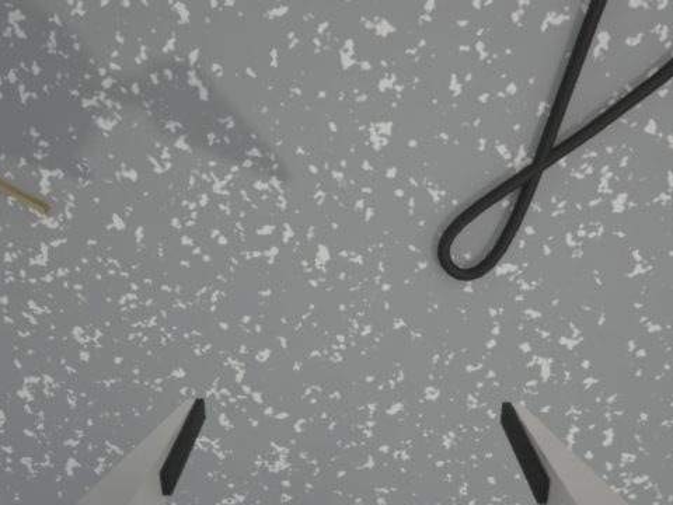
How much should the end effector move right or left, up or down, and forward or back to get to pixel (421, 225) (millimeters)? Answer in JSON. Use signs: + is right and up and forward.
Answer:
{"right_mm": 31, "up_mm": 21, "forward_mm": 110}
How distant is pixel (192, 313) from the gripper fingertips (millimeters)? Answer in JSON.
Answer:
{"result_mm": 140}
